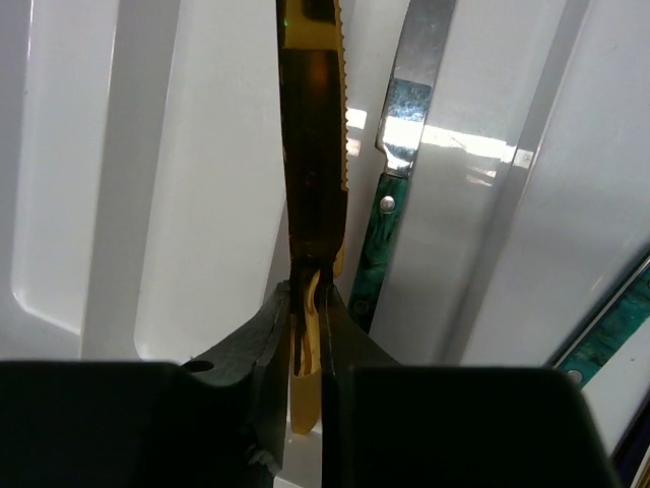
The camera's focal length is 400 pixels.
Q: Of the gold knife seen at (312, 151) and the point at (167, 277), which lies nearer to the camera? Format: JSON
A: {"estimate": "gold knife seen at (312, 151)"}
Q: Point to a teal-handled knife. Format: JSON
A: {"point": [392, 204]}
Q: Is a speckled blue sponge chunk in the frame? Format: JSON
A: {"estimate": false}
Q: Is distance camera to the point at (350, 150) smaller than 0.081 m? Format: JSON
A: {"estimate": false}
